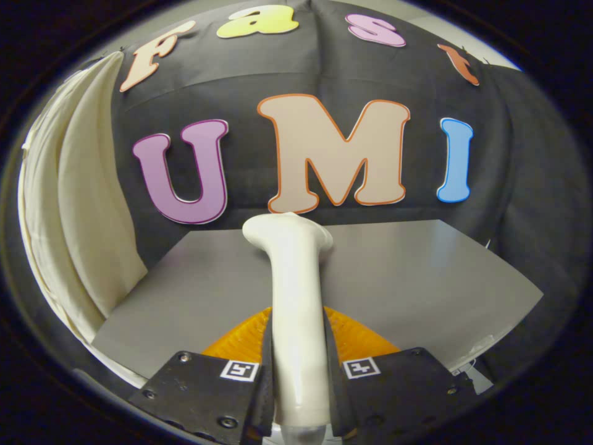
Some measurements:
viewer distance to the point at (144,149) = 402 mm.
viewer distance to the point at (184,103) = 352 mm.
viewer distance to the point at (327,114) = 390 mm.
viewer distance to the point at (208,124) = 385 mm.
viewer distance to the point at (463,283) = 163 mm.
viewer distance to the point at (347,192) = 477 mm.
